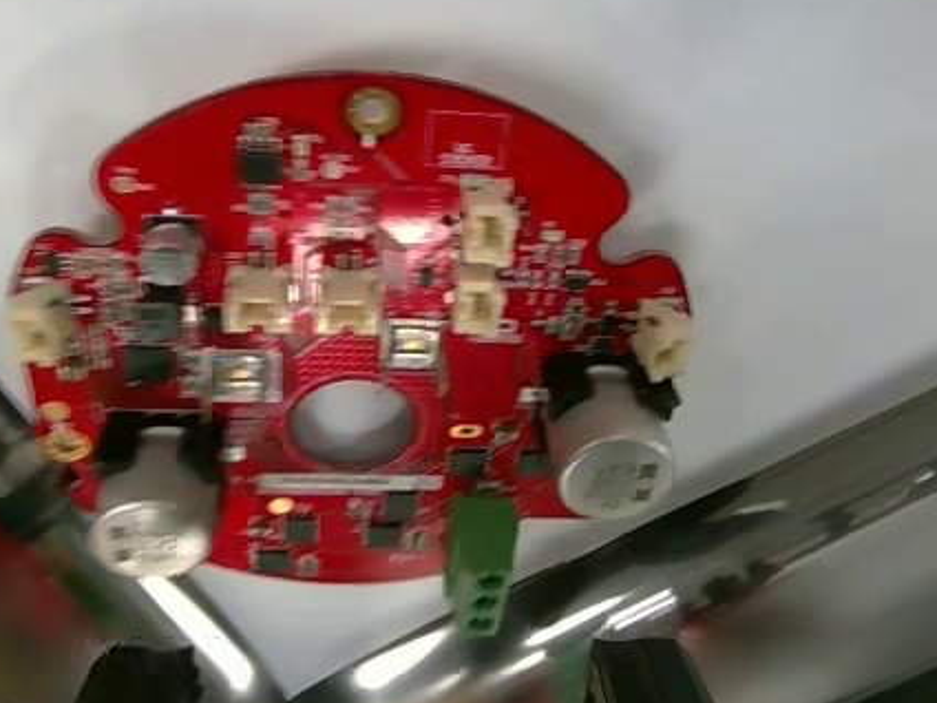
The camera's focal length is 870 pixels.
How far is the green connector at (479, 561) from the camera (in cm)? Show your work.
True size ≈ 2.2 cm
Edges: (473, 634), (486, 496)
Size in the image = √((486 − 473)² + (634 − 496)²) = 139 px
Depth = focal length × true size / size in the image = 870 × 2.2 / 139 = 13.8 cm
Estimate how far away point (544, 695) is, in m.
0.145
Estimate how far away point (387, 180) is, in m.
0.105
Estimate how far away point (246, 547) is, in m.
0.140
